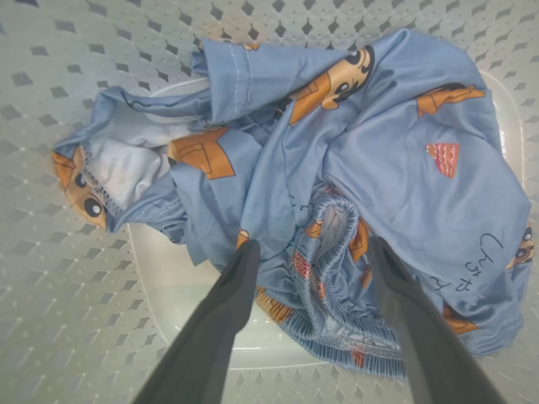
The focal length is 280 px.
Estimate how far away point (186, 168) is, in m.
0.116
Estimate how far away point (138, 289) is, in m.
0.149
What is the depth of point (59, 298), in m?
0.107
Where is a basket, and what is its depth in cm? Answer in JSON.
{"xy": [23, 224], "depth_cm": 9.7}
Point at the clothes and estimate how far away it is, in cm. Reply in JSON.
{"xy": [400, 174], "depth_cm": 13.9}
